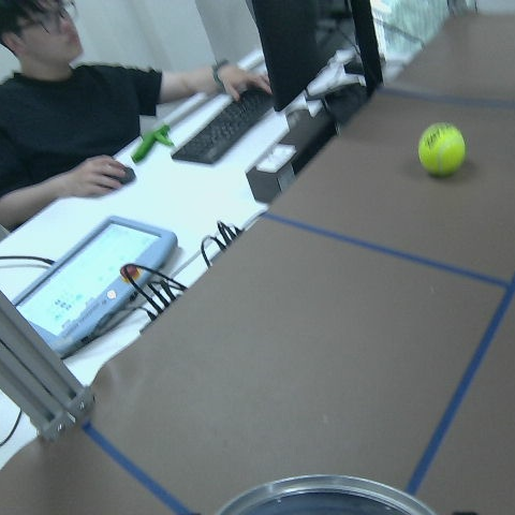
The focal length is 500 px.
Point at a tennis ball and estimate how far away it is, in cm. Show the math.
Pixel: (442, 144)
Endpoints: (442, 122), (442, 176)
Size in the image = 176 - 122 = 54 px
Real size ≈ 7.7 cm
Depth = focal length × real size / size in the image = 500 × 7.7 / 54 = 71.3 cm
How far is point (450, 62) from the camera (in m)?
0.922
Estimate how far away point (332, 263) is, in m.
0.649
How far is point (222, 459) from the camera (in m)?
0.497
